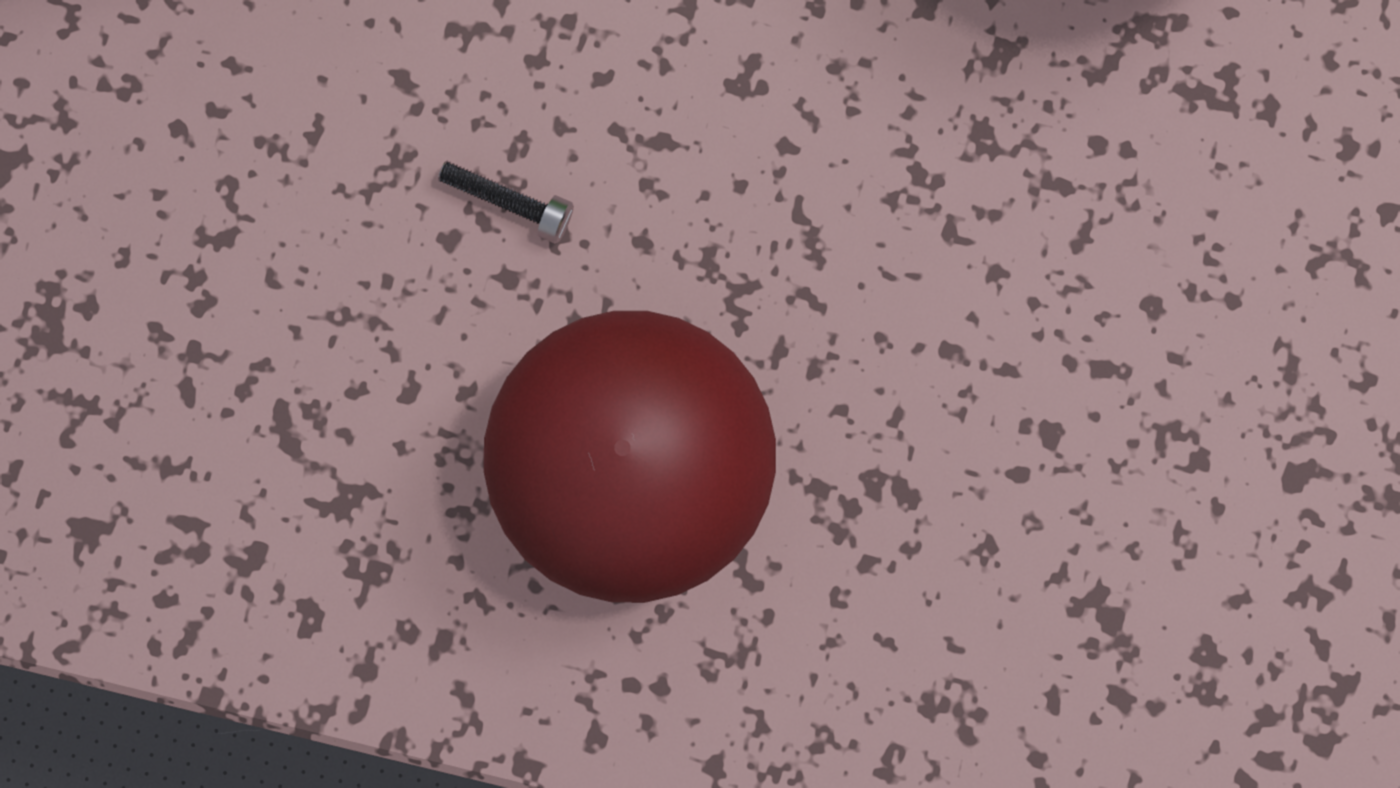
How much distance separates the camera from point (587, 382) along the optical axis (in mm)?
313

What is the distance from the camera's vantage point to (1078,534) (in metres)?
0.363

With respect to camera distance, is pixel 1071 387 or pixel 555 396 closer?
pixel 555 396

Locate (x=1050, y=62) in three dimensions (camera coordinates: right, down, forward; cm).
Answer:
(7.5, -7.1, 37.2)

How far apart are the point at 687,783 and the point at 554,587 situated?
49 millimetres

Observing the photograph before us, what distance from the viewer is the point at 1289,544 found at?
0.362m

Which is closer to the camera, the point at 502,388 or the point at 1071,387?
the point at 502,388

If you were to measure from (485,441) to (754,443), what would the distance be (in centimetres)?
5.2

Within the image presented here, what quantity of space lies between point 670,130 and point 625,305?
3.9 centimetres

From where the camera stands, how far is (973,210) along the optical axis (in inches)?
14.52

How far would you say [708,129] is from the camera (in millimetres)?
371

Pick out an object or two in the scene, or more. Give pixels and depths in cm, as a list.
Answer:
- ball [629,456]: 30.8 cm

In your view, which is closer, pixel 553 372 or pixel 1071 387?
pixel 553 372

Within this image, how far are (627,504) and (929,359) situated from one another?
8.8 centimetres

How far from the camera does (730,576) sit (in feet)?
1.189

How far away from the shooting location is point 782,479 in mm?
364

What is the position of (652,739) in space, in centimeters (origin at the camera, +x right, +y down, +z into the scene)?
(-1.0, 7.2, 36.0)

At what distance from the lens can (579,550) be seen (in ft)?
1.033
